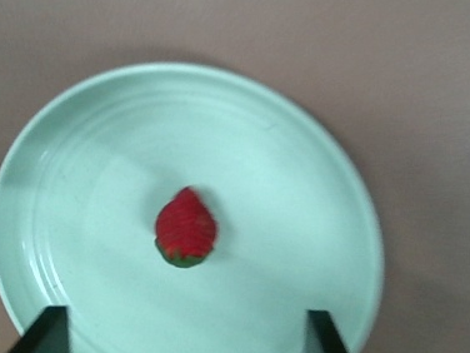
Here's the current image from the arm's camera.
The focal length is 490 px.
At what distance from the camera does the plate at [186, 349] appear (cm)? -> 27.3 cm
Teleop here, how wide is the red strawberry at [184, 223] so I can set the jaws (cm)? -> 3.0 cm
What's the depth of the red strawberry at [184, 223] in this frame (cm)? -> 23.1 cm
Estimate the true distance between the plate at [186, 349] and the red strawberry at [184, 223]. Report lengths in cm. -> 8.8 cm
